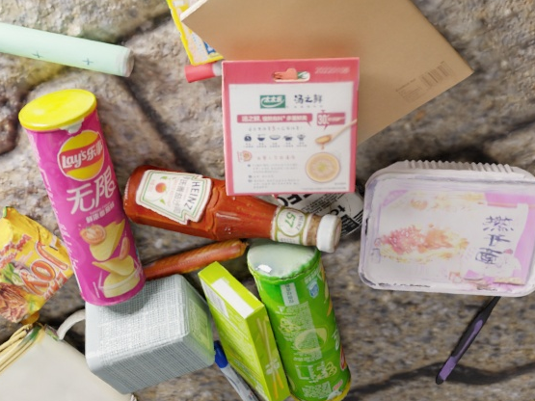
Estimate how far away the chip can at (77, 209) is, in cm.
85.6
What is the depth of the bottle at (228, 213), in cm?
82.9
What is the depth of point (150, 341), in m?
0.89
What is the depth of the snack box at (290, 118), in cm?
75.4
